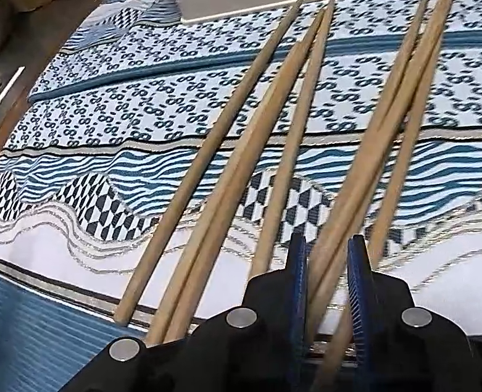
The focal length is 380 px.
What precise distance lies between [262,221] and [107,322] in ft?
0.31

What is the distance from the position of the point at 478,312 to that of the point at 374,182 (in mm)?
72

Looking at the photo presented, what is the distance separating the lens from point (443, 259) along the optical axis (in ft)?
0.43

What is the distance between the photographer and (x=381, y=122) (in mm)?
170

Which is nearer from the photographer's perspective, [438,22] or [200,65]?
[438,22]

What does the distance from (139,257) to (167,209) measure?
0.094ft

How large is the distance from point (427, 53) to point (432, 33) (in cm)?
1.9

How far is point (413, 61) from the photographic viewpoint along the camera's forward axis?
0.594 ft

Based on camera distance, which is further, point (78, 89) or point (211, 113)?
point (78, 89)

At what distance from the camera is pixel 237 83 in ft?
0.76

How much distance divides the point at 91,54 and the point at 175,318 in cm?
28.7

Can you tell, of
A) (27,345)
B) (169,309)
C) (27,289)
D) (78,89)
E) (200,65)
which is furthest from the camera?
(78,89)

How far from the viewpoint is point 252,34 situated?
25.2 cm

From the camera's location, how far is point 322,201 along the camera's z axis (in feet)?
0.54

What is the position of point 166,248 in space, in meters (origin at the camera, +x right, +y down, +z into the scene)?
(-0.037, 0.026, 0.184)

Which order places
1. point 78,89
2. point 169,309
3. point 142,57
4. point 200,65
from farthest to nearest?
point 78,89, point 142,57, point 200,65, point 169,309

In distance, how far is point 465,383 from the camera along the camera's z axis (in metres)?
0.05

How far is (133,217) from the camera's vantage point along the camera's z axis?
0.669ft

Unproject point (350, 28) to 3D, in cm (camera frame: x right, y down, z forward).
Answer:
(6.7, -10.5, 21.6)

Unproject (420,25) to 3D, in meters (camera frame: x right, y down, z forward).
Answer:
(0.108, -0.105, 0.197)

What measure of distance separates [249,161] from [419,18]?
14.1 cm

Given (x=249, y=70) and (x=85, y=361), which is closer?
(x=85, y=361)

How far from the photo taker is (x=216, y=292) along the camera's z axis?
16.2 cm
